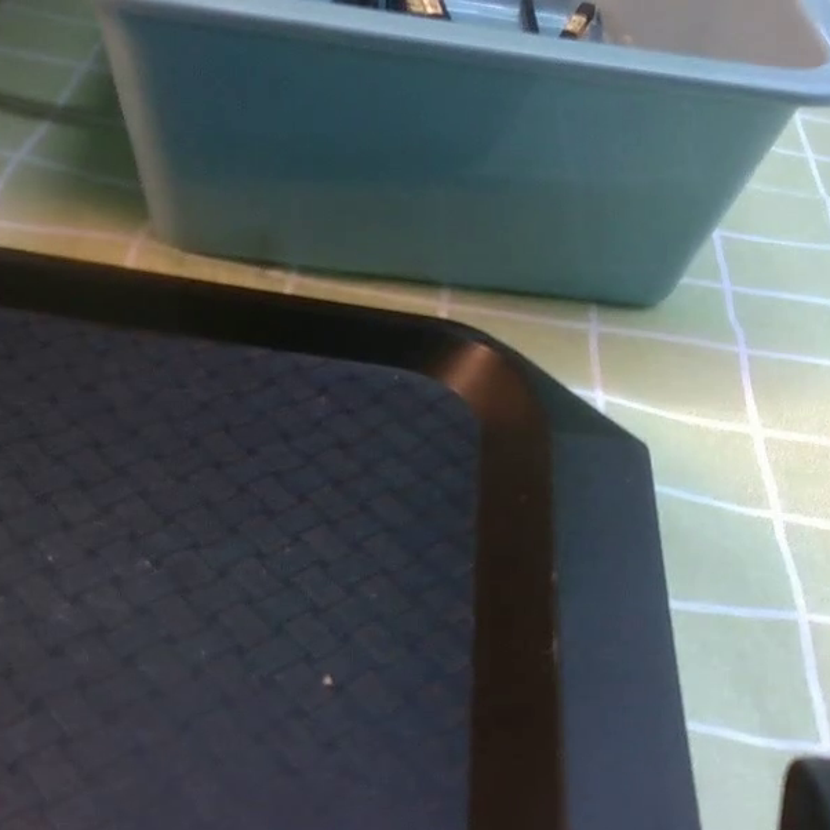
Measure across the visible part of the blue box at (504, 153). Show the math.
Real size ≈ 17.9 cm
Opposite edges: (135, 153), (767, 153)
Size in the image = 767 - 135 = 632 px
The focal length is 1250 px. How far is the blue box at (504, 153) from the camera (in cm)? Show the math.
Distance = focal length · real size / size in the image = 1250 · 17.9 / 632 = 35.4 cm
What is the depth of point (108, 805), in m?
0.236
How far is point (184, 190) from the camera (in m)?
0.361
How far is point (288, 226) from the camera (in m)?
0.371
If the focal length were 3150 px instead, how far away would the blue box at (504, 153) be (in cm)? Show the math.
Distance = focal length · real size / size in the image = 3150 · 17.9 / 632 = 89.2 cm
